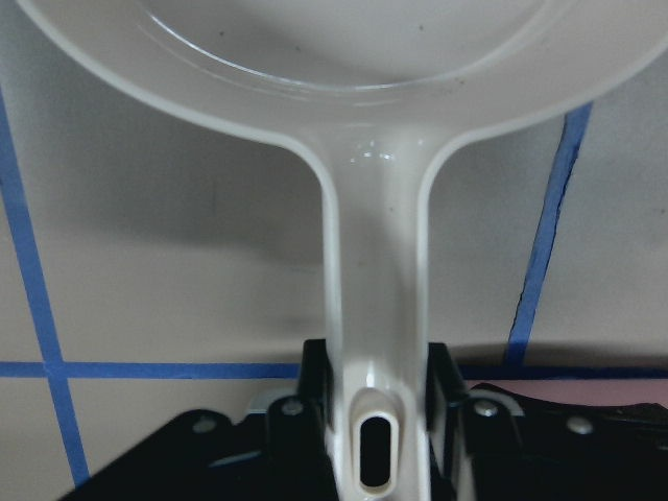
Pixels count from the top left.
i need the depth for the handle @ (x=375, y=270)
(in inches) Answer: Somewhere near 6.1in.
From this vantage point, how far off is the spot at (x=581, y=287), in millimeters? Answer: Its depth is about 247mm.
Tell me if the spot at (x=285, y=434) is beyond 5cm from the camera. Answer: yes
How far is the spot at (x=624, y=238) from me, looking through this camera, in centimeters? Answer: 23.7cm.
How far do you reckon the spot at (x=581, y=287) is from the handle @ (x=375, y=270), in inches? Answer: roughly 5.7in
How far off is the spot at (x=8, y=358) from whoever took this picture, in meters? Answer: The camera is 0.243m from the spot at (x=8, y=358).
